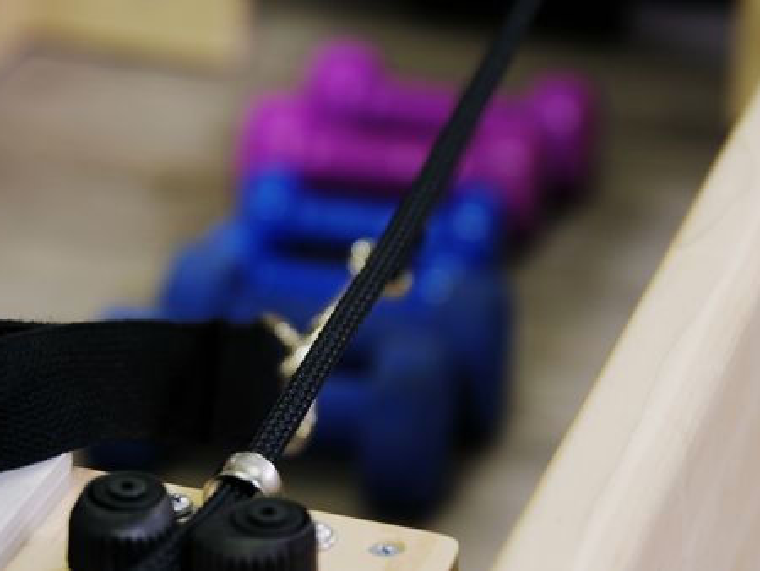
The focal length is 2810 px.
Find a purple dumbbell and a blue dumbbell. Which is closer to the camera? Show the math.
Purple dumbbell: at (385, 156), depth ≈ 170.6 cm
Blue dumbbell: at (424, 306), depth ≈ 153.4 cm
Comparison: 153.4 < 170.6
Answer: blue dumbbell
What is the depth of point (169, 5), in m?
2.05
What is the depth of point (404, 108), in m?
1.77
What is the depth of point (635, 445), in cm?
67.6
